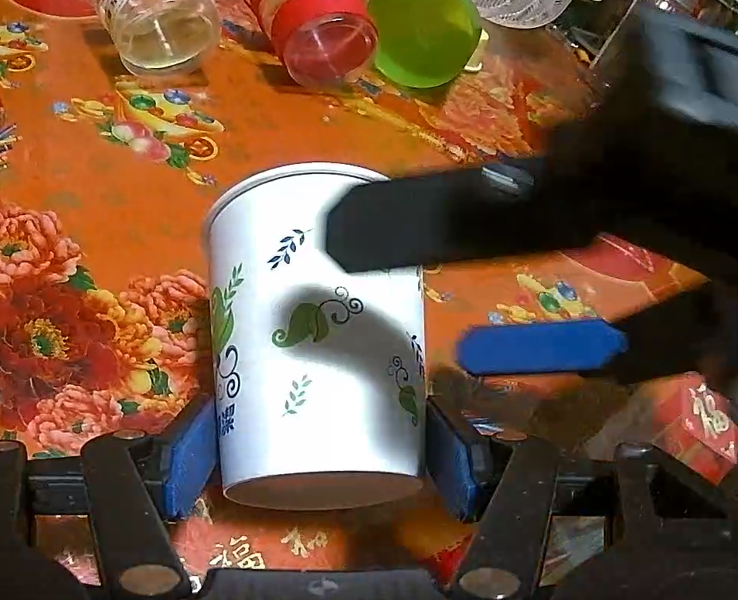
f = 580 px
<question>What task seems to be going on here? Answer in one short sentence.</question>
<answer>Robot grippers are grasping or handling a white cup with a leaf pattern.</answer>
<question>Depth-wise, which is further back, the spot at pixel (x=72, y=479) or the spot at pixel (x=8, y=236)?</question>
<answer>The spot at pixel (x=8, y=236)</answer>
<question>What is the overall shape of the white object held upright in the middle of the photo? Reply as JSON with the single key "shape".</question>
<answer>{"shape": "cylinder"}</answer>
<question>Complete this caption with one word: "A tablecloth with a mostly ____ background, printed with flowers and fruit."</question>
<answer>orange</answer>
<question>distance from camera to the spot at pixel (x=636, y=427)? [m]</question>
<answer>0.25 m</answer>
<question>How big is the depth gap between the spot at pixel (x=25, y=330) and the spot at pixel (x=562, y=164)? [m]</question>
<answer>0.08 m</answer>
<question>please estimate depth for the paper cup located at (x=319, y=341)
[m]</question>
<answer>0.13 m</answer>
